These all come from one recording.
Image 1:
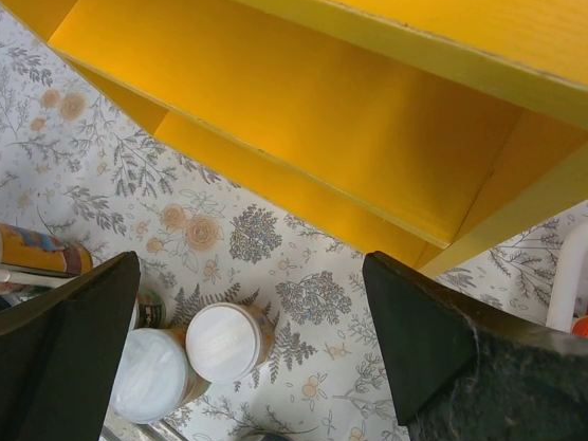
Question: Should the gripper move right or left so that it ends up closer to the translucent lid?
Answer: Left

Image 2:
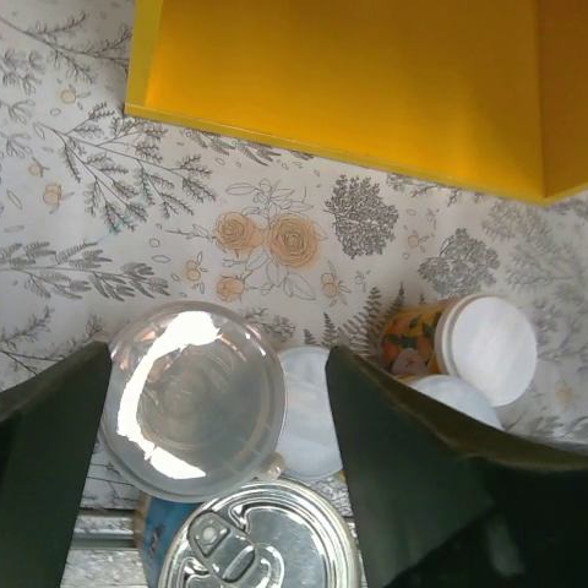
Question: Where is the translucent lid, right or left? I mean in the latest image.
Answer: Left

